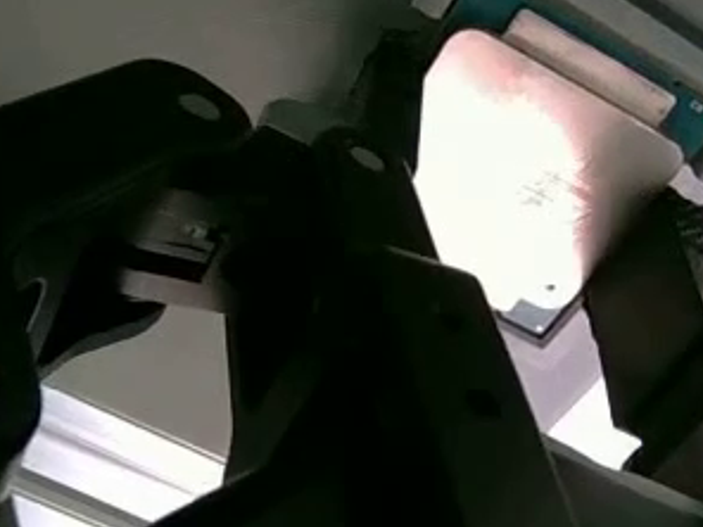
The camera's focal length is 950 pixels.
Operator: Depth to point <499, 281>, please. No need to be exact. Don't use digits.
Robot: Sixteen centimetres
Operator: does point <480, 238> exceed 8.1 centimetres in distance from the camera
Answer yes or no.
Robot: Yes
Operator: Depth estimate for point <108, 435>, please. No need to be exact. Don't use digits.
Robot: Twenty-three centimetres
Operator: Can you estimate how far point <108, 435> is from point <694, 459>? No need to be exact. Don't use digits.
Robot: Fifteen centimetres
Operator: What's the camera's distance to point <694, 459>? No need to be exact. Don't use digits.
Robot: Eleven centimetres
